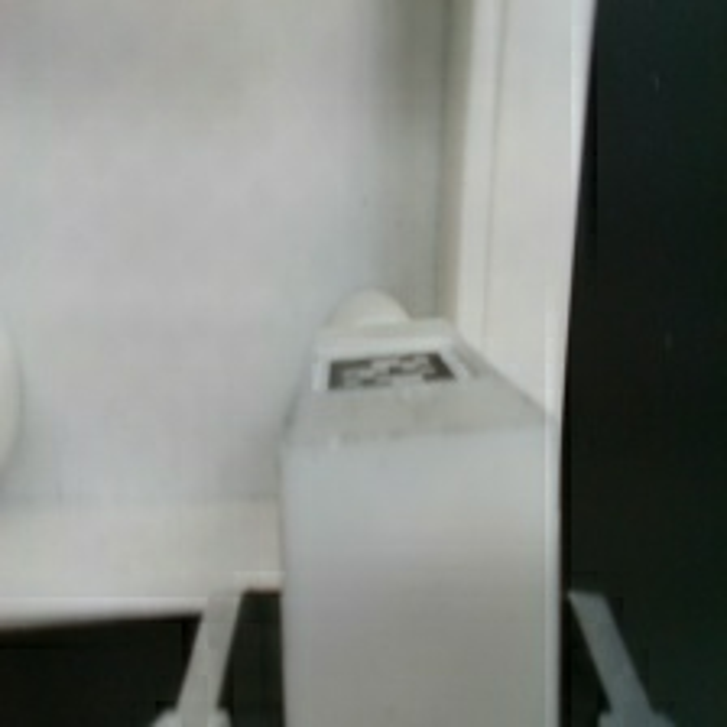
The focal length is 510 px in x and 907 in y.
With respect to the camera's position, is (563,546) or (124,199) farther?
(563,546)

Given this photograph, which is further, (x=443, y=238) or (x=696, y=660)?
(x=696, y=660)

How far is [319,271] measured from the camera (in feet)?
0.497

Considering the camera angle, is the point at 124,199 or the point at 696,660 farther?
the point at 696,660

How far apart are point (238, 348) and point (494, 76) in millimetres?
83

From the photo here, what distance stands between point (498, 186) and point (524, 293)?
0.017 metres

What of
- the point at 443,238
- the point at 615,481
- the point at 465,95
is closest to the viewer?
the point at 465,95

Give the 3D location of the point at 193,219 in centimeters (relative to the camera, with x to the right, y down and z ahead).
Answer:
(-5.0, -2.2, 14.7)

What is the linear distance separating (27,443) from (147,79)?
0.231ft

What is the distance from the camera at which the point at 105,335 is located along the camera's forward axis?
14.9cm

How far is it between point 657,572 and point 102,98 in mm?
190

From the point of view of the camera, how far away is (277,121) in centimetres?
14.5

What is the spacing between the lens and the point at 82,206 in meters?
0.144

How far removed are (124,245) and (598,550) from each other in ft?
0.514

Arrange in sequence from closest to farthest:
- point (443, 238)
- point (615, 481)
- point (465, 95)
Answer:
point (465, 95) < point (443, 238) < point (615, 481)

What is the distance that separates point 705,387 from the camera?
166mm

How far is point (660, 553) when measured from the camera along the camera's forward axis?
17.2cm

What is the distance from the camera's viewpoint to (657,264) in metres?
0.160

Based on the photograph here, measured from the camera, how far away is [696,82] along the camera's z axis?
15.4cm

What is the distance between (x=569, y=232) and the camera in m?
0.127

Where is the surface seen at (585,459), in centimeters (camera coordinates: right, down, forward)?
(7.0, 1.8, 16.6)

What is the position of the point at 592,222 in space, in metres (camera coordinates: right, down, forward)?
(0.068, -0.023, 0.157)
